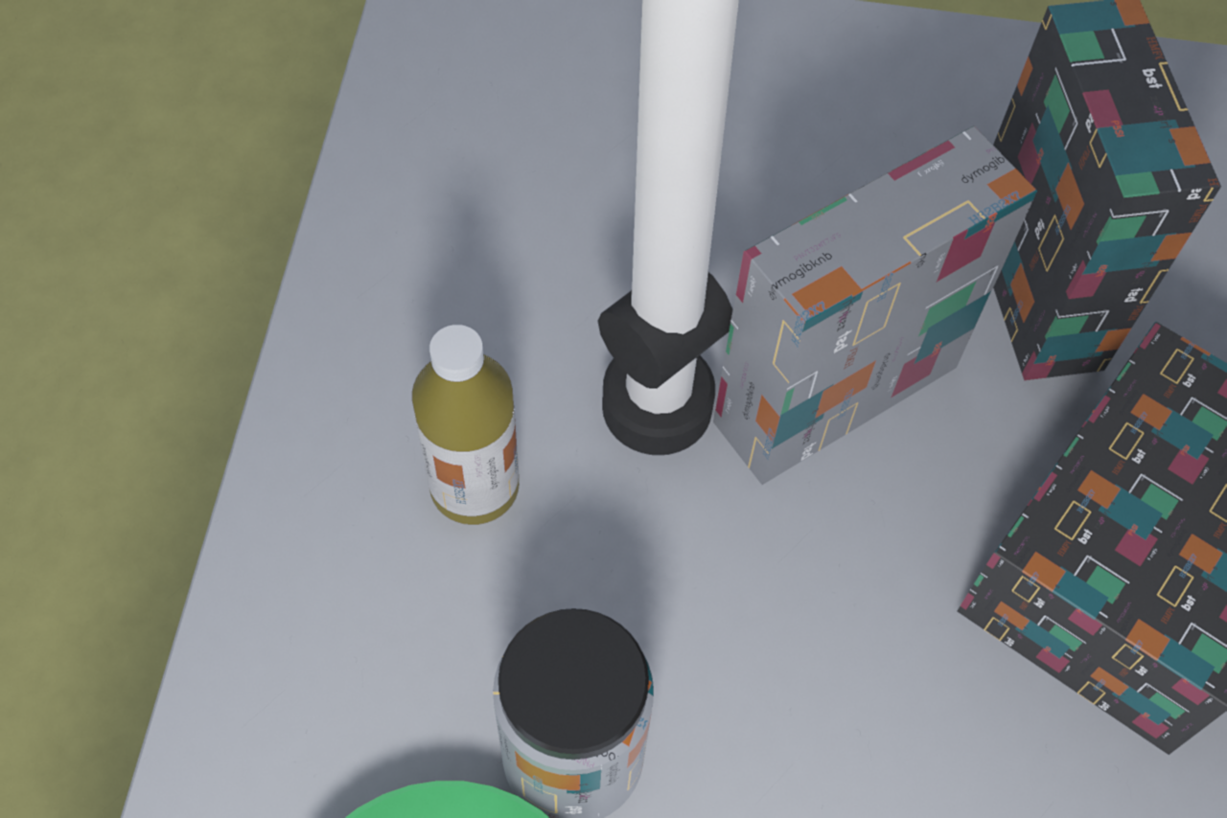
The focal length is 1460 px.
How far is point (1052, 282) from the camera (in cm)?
97.3
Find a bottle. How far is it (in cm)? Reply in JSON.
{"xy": [467, 428], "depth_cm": 86.7}
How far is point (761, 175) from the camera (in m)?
1.13
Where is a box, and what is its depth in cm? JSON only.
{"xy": [1096, 186], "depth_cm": 89.0}
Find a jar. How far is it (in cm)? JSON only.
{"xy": [573, 713], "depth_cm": 76.5}
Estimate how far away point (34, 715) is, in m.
1.58
